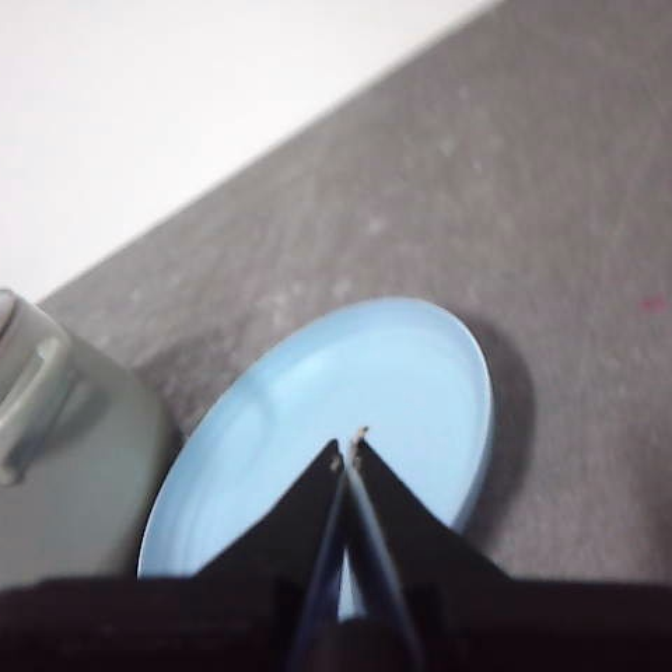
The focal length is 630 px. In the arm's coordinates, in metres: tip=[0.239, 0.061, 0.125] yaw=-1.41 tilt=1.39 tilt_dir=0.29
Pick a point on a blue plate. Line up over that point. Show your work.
Blue plate: pixel (350, 385)
Spot straight below the gripper: below the image
Error right in the image ≈ -0.067 m
Error up in the image ≈ 0.178 m
Image right, in the arm's axes = (cos(yaw), sin(yaw)) = (cos(-1.41), sin(-1.41)) = (0.160, -0.987)
Image up, in the arm's axes = (-sin(yaw), cos(yaw)) = (0.987, 0.160)
Move = error right × image right + error up × image up = -0.067 × (0.160, -0.987) + 0.178 × (0.987, 0.160) = (0.165, 0.095) m
Target = tip + move = (0.239, 0.061) + (0.165, 0.095) = (0.404, 0.156) m
Length of the move = √(0.165² + 0.095²) = 0.190 m
Lined up before the move (within 0.02 m)? 0.190 ≥ 0.02, so no
